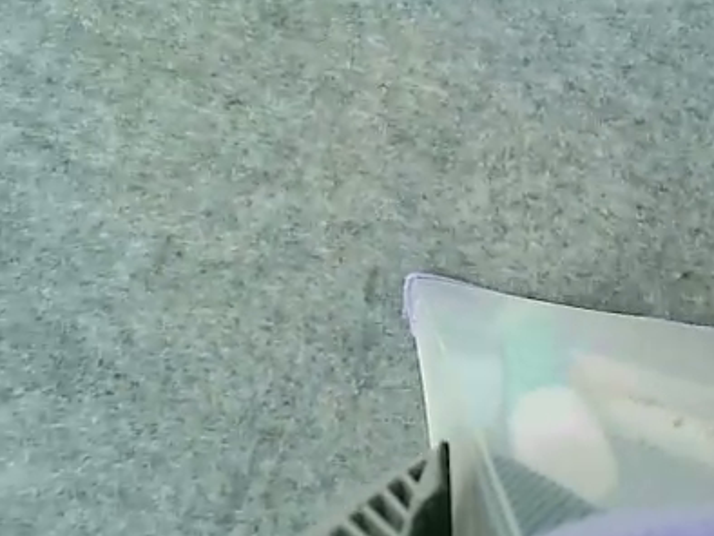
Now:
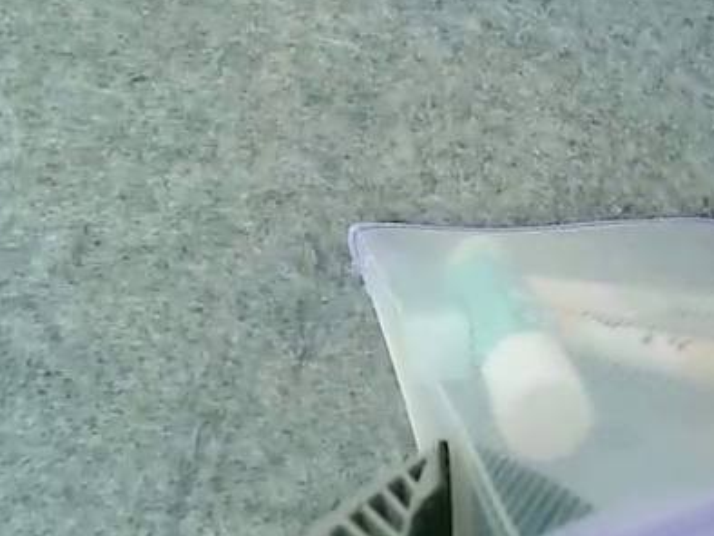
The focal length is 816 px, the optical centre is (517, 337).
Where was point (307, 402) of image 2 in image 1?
[362, 430]
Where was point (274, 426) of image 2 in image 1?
[328, 450]
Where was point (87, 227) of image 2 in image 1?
[171, 238]
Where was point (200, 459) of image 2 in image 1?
[253, 474]
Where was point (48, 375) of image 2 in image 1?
[116, 377]
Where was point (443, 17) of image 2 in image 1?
[528, 74]
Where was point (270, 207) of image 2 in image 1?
[347, 237]
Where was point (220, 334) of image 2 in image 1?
[285, 354]
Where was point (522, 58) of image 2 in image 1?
[600, 121]
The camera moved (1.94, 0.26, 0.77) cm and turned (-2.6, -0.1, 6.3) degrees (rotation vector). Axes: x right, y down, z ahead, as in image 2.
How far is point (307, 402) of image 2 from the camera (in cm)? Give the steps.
In image 1: (362, 430)
Lens distortion: small
Corrected for the turn = (362, 430) rotated by (2.6, 0.1, -6.3) degrees = (373, 409)
Disparity in x = 373 - 307 = 66 px
Pixels from centre = 373 - 517 = -144 px
Depth = (focal length * move right - pixels from centre * move ahead) / disparity = (816 * 1.94 - (-144) * 0.77) / 66 = (1583.04 - (-110.88)) / 66 = 1693.92 / 66 = 25.7 cm
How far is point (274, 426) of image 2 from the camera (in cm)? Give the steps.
In image 1: (328, 450)
Lens distortion: small
Corrected for the turn = (328, 450) rotated by (2.6, 0.1, -6.3) degrees = (342, 432)
Disparity in x = 342 - 274 = 68 px
Pixels from centre = 342 - 517 = -175 px
Depth = (focal length * move right - pixels from centre * move ahead) / disparity = (816 * 1.94 - (-175) * 0.77) / 68 = (1583.04 - (-134.75)) / 68 = 1717.79 / 68 = 25.3 cm
